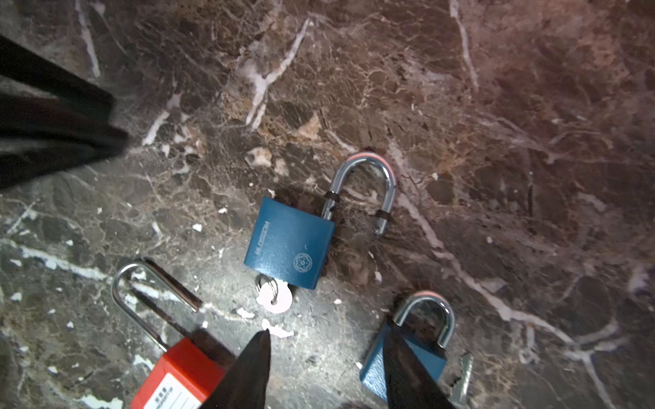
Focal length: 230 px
Is the statement 'the shackle located at 391,186 is to the right of the gripper, as the camera sees it' true or false?
True
To stop the shackle located at 391,186 from being pushed sideways into the open padlock located at 290,244, which side of the shackle located at 391,186 should a stopper go on, left or right, as the camera sees it?
Left
